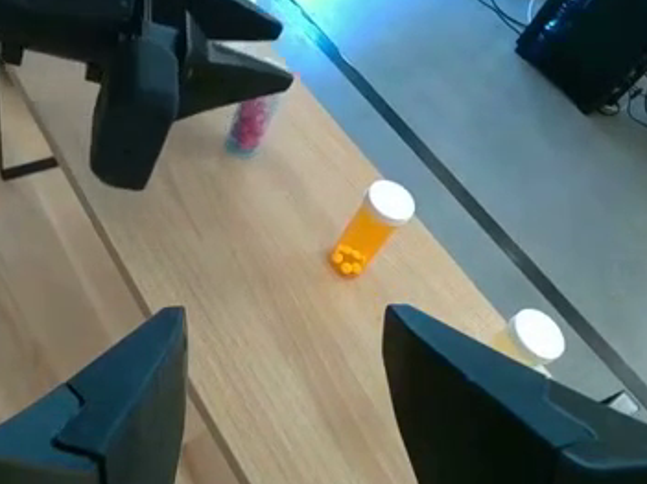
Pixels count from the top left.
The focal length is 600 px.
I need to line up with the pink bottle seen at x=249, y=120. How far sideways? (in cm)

left by 0.4 cm

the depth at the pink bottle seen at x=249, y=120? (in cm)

37.1 cm

